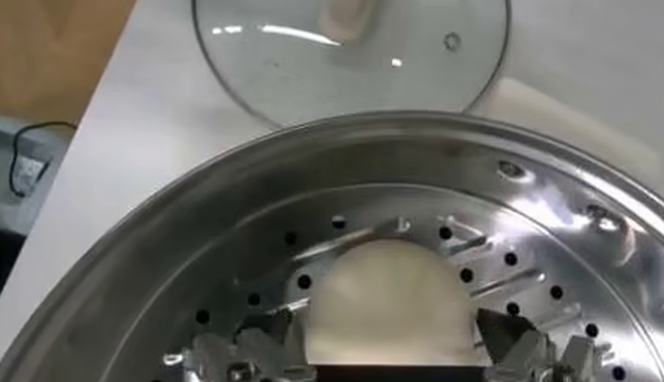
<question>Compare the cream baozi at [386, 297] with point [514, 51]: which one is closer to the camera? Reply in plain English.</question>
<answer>The cream baozi at [386, 297] is nearer the lens.</answer>
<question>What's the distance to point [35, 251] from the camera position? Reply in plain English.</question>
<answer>It's about 39.5 centimeters away.</answer>
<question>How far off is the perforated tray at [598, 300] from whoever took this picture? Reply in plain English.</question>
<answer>I'd say 23.1 centimeters.</answer>
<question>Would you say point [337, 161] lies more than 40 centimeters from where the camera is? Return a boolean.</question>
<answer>False</answer>
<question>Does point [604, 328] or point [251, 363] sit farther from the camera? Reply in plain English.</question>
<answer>That's point [604, 328].</answer>
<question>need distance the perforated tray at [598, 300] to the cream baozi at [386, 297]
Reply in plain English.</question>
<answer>About 10.4 centimeters, straight-line.</answer>
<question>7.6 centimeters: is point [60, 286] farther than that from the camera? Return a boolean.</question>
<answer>True</answer>
